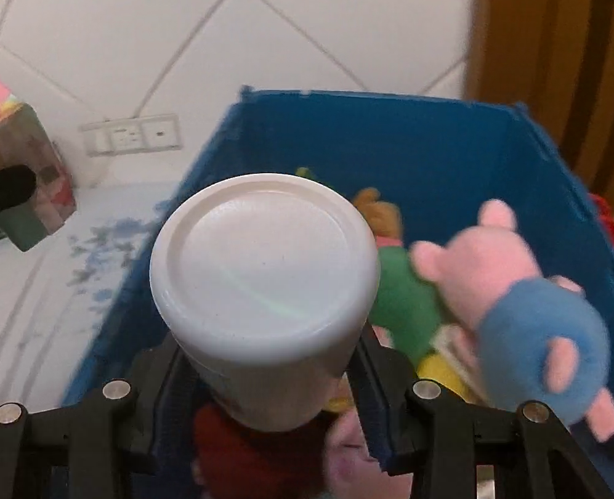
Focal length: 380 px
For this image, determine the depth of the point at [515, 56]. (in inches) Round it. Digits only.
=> 21
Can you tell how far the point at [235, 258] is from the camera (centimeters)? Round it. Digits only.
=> 7
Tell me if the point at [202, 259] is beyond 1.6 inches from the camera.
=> Yes.
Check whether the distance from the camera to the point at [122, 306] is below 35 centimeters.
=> Yes.
